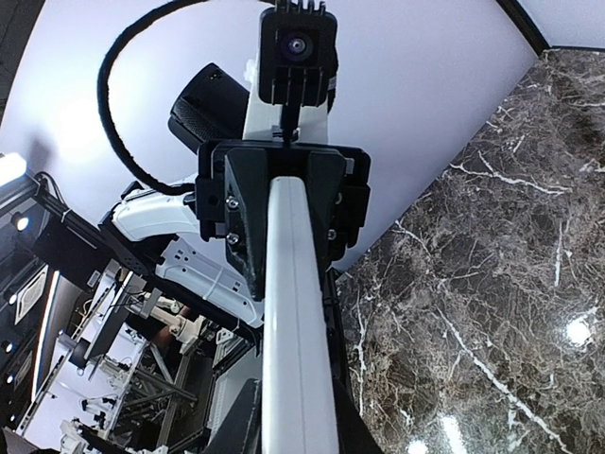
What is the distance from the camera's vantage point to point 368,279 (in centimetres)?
60.8

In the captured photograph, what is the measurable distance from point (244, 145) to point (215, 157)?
1.7cm

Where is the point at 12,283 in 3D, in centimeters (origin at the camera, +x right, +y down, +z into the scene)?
(-414.1, 81.8, 348.6)

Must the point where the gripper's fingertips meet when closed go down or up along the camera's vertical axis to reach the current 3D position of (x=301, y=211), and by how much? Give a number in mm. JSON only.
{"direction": "up", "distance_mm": 58}

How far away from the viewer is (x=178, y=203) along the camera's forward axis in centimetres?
33.7

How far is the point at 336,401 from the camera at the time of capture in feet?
0.247

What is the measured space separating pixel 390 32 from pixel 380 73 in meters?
0.086

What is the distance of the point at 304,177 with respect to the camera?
15.7 cm

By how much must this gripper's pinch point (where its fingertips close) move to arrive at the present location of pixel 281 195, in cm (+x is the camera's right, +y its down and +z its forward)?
(-0.5, -6.5, 4.0)

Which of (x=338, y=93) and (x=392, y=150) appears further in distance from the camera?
(x=392, y=150)

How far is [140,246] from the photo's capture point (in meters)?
0.454

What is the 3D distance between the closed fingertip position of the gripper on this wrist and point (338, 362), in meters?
0.465

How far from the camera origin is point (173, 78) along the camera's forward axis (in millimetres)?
556

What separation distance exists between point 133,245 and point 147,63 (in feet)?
1.200

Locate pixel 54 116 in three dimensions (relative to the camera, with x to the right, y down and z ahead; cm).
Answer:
(-54.5, -25.3, 57.0)

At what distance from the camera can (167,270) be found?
0.476m

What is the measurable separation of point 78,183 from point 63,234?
0.184 metres

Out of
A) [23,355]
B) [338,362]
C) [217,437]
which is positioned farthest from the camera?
[23,355]

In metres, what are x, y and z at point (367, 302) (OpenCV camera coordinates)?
(0.134, 0.135, 0.567)

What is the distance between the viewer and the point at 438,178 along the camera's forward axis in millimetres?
594

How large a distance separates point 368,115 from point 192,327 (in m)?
1.156

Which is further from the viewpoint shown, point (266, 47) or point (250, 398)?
point (266, 47)

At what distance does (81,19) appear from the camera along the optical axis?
1.574ft

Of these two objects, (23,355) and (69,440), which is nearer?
(69,440)

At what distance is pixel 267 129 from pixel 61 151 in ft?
2.251

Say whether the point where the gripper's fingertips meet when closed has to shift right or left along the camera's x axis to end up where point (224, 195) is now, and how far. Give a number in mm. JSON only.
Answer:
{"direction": "left", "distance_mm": 40}

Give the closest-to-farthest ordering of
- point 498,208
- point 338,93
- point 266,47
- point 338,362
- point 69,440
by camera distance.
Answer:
point 266,47 → point 498,208 → point 338,362 → point 338,93 → point 69,440
